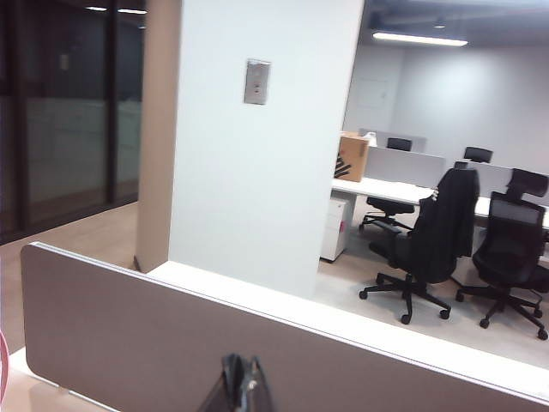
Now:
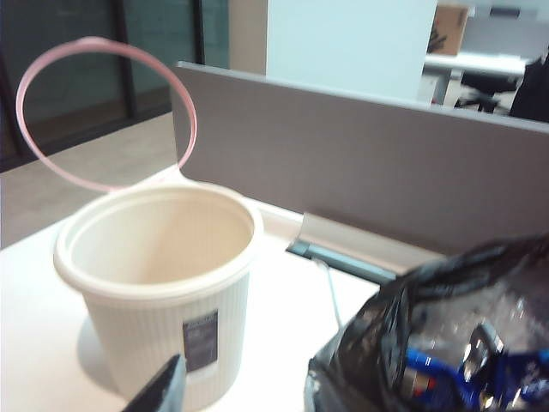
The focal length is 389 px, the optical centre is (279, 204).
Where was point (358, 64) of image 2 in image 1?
[268, 197]
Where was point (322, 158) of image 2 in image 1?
[202, 372]
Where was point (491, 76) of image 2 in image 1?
[392, 201]
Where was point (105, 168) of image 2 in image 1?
out of view
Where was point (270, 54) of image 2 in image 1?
[177, 186]
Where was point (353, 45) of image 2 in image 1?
[263, 180]
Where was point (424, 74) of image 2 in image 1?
[332, 197]
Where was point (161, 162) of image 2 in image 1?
hidden
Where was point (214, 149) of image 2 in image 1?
[72, 345]
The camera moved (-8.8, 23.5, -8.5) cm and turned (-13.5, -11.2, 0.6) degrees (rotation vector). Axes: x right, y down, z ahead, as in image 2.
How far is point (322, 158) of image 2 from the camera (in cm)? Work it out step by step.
In image 1: (202, 372)
Lens distortion: small
With the camera's turn undone = (202, 372) rotated by (13.5, 11.2, -0.6) degrees = (283, 270)
Parallax in y = 270 - 158 = 112 px
Pixels from centre = 270 - 204 = 66 px
Depth = (focal length · move down - pixels from centre · move ahead) / parallax = (389 · 23.5 - 66 · (-8.5)) / 112 = (9141.5 - (-561)) / 112 = 9702.5 / 112 = 86.6 cm
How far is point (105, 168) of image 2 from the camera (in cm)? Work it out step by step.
In image 1: out of view, so can't triangulate
Depth by eye ≈ 294.1 cm
